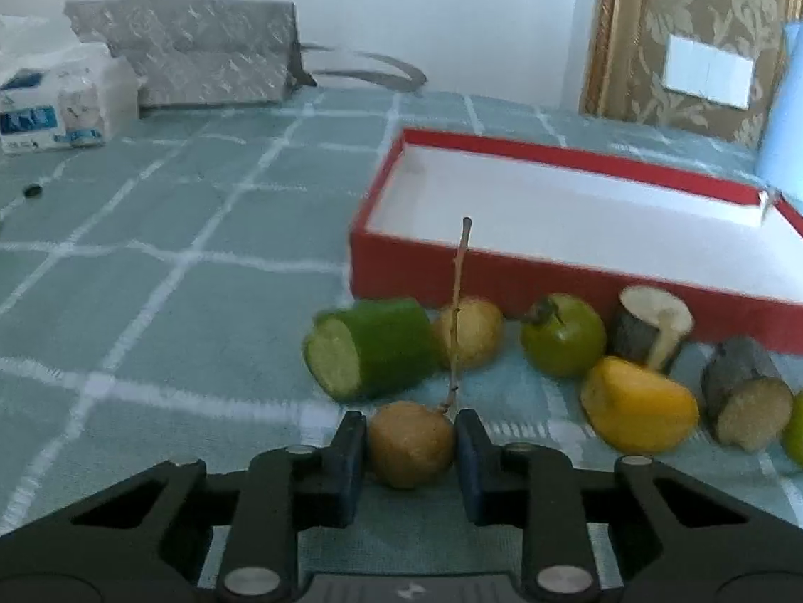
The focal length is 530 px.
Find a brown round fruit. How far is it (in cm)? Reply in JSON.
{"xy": [408, 438], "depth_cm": 14.4}
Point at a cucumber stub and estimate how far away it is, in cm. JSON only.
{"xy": [369, 348], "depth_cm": 17.7}
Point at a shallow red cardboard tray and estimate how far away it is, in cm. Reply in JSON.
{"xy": [590, 226], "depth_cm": 34.3}
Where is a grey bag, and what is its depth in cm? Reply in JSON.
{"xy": [195, 49], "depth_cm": 51.5}
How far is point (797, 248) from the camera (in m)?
0.33
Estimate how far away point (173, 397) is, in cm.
18.3
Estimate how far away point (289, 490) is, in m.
0.09
